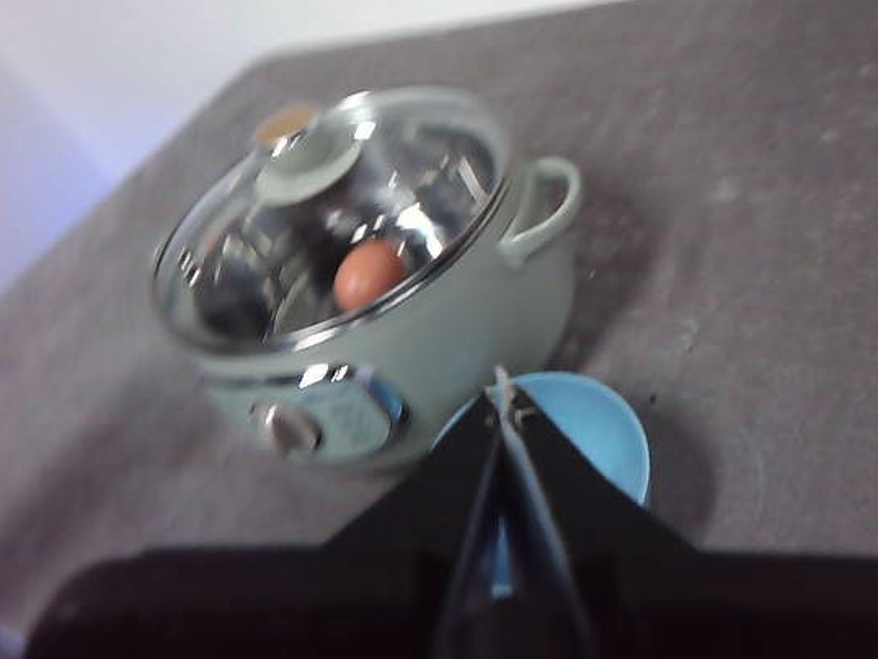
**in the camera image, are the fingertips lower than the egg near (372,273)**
Yep.

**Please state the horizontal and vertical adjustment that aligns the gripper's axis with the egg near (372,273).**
To line the gripper up with the egg near (372,273) in its own frame, it should move 8.3 cm to the left and 10.3 cm down.

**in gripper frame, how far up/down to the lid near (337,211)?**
For the arm to point straight at the lid near (337,211), its up/down shift in the gripper's frame is 8.0 cm down.

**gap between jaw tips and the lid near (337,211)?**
41.0 cm, roughly.

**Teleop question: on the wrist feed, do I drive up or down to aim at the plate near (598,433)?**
I'd say down.

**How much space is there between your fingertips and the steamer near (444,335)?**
It measures 24.9 cm.

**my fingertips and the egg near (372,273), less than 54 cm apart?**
yep

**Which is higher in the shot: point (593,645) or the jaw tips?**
In the shot, the jaw tips appear higher than point (593,645).

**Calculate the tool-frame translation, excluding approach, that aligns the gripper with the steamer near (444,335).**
Go 3.0 cm to the left and 9.9 cm down.

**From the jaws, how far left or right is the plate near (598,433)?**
5.1 cm to the right, roughly.

